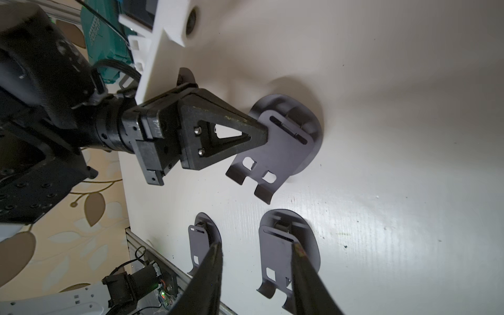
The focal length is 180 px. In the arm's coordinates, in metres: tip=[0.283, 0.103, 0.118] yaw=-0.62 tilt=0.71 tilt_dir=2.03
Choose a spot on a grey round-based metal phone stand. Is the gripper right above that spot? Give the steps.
Grey round-based metal phone stand: at (284, 229)
Going straight down, the gripper lands at: (323, 192)
Gap right in the image ≈ -0.039 m
Gap up in the image ≈ -0.049 m
Image right, in the arm's axes = (cos(yaw), sin(yaw)) = (cos(-0.62), sin(-0.62)) = (0.814, -0.581)
Image up, in the arm's axes = (-sin(yaw), cos(yaw)) = (0.581, 0.814)
Move = gap right · image right + gap up · image up = -0.039 · (0.814, -0.581) + (-0.049) · (0.581, 0.814) = (-0.060, -0.017) m
Goal = tip + move = (0.283, 0.103) + (-0.060, -0.017) = (0.223, 0.086) m
Distance to move = √((-0.060)² + (-0.017)²) = 0.062 m
Lined up (within 0.02 m)? 0.062 ≥ 0.02, so no
